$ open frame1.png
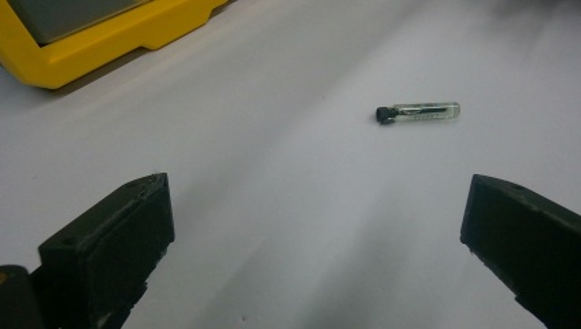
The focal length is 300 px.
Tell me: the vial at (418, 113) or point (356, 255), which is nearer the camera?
Point (356, 255).
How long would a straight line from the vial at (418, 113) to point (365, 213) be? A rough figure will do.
8 centimetres.
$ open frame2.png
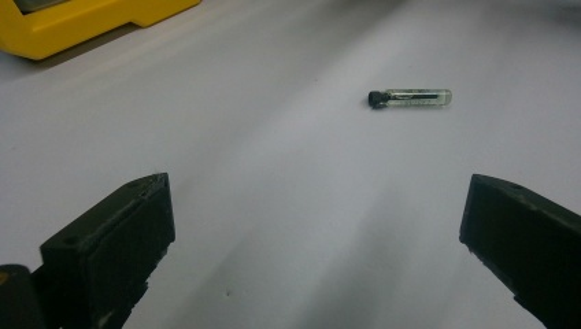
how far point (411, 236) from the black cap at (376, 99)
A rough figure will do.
8 centimetres.
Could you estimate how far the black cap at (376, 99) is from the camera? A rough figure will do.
18 centimetres.
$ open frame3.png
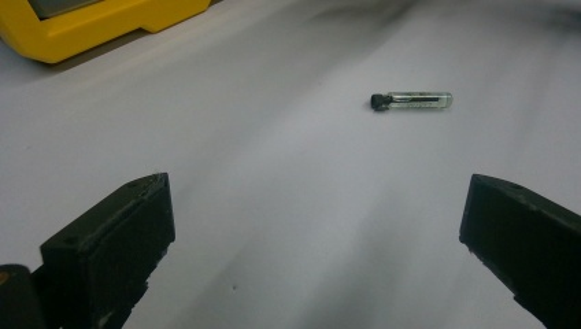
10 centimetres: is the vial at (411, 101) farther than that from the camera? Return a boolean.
True
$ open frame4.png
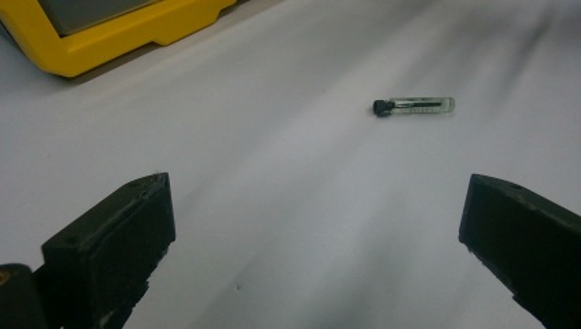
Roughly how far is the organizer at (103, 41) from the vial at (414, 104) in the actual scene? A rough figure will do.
20 centimetres.
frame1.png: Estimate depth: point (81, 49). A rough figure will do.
17 centimetres.
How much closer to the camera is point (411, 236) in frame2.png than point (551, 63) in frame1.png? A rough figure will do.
9 centimetres.
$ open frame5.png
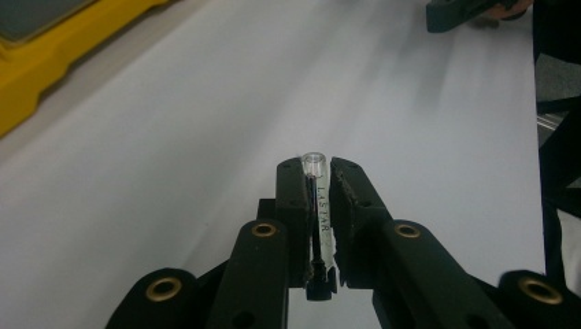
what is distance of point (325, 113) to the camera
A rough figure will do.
20 centimetres.
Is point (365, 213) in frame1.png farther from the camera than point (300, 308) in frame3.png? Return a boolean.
True
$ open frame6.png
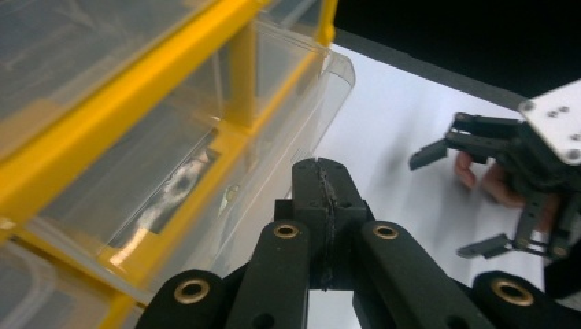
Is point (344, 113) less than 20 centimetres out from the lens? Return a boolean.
False
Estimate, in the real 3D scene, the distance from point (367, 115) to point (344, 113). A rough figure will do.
3 centimetres.
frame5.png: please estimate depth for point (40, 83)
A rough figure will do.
16 centimetres.
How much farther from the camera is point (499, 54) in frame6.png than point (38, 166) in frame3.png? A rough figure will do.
118 centimetres.
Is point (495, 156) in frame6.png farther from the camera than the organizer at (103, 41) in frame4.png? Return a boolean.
True
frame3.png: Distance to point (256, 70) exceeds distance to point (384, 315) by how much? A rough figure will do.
8 centimetres.
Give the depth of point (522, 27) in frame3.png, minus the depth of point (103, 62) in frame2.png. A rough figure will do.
9 centimetres.
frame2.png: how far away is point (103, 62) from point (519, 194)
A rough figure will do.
22 centimetres.
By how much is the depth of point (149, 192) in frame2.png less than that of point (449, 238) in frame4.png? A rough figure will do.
7 centimetres.
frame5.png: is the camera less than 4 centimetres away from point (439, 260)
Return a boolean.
False
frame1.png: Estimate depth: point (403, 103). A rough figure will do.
20 centimetres.
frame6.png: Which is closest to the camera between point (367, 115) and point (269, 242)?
Point (269, 242).
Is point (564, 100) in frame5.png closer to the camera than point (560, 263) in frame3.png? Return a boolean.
False
